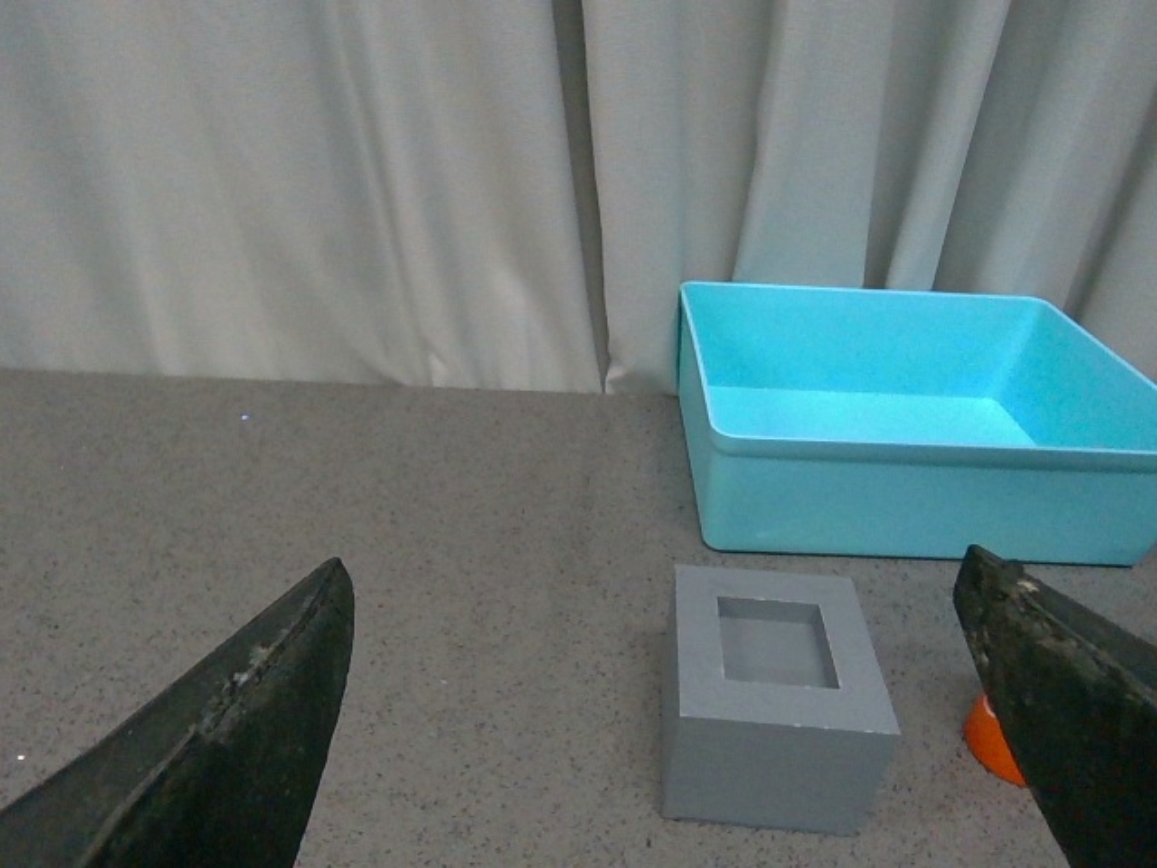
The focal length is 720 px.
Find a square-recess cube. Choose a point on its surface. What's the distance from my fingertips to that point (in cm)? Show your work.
Where the fingertips would meet: pixel (650, 576), depth ~ 10.2 cm
Square-recess cube: pixel (778, 720), depth ~ 29.4 cm
Forward = object depth - fingertip depth = 29.4 - 10.2 = 19.2 cm
Right of the fingertips ~ 7.2 cm
Down from the fingertips ~ 9.4 cm
Straight-line distance = sqrt(forward**2 + right**2 + down**2) = sqrt(19.2**2 + 7.2**2 + 9.4**2) = 22.6 cm
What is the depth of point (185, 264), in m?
0.62
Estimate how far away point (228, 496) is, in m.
0.53
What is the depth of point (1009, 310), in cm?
62.9
